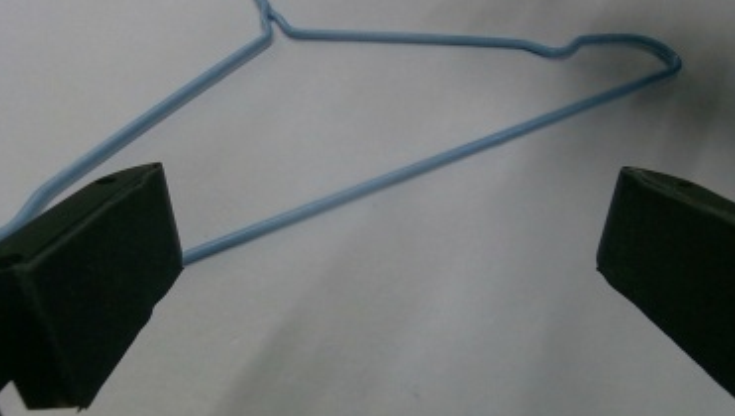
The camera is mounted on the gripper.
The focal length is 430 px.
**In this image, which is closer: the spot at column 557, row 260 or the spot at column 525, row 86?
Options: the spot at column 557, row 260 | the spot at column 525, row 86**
the spot at column 557, row 260

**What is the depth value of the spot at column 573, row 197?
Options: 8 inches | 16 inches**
8 inches

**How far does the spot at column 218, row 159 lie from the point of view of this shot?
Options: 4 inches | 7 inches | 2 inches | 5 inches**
7 inches

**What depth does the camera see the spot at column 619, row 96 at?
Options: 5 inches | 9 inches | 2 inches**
9 inches

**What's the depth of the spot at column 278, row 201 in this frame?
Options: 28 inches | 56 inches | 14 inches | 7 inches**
7 inches

